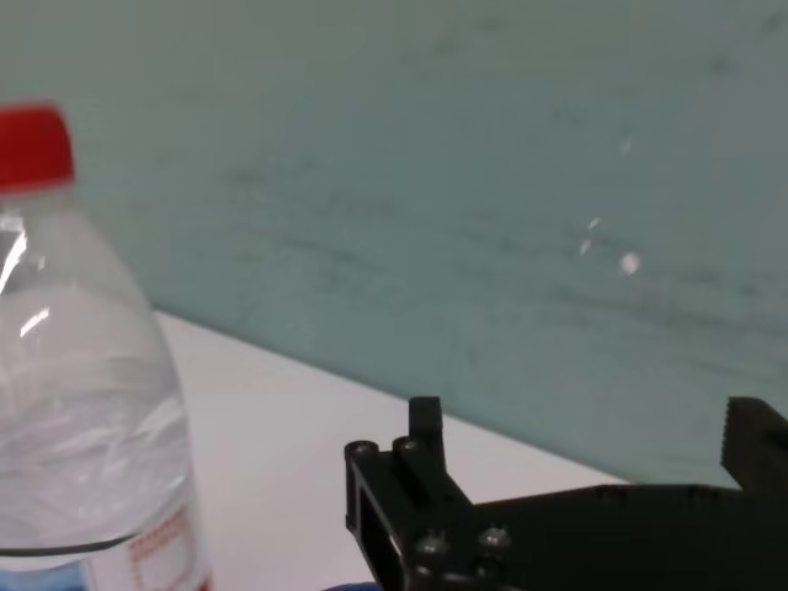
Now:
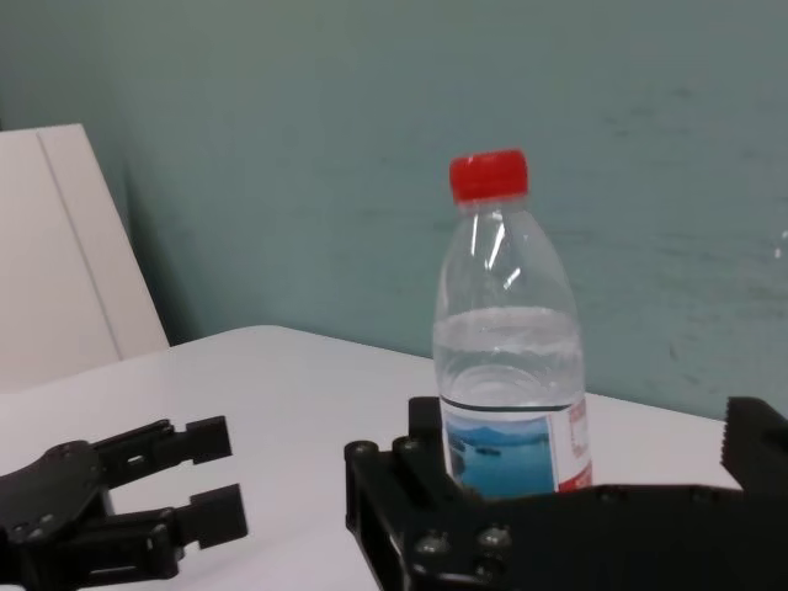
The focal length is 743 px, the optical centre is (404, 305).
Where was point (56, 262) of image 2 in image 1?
out of view
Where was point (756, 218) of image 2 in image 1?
[559, 204]
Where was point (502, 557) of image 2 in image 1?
on the gripper
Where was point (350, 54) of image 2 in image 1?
out of view
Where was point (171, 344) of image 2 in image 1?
out of view
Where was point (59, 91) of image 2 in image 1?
out of view
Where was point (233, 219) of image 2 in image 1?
hidden
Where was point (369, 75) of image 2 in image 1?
out of view
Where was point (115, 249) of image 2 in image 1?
out of view
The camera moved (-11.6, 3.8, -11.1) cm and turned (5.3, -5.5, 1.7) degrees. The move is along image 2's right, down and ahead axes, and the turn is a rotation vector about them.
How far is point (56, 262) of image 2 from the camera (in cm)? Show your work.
In image 1: out of view, so can't triangulate
Depth ≈ 115.8 cm
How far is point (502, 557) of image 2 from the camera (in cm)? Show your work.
In image 1: it moves with the camera, so can't triangulate
Depth ≈ 10.3 cm
